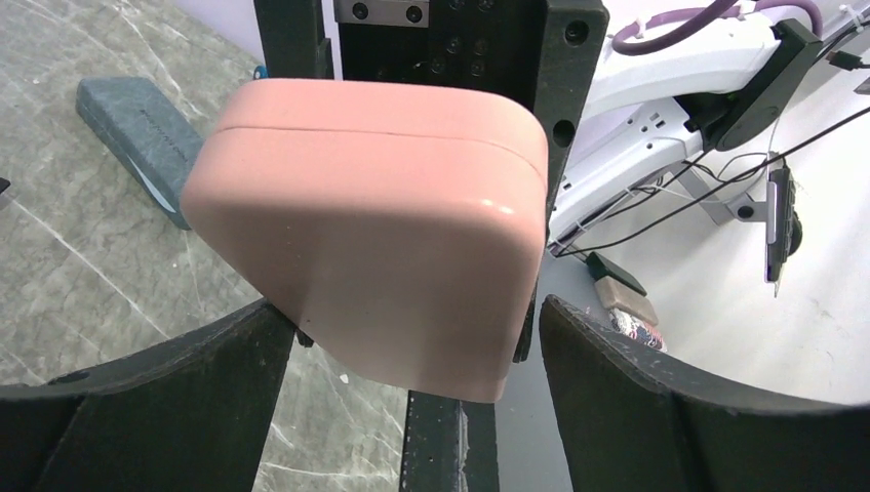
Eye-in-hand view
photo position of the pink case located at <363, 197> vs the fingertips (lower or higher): higher
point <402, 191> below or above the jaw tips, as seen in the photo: above
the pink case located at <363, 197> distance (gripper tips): 82 mm
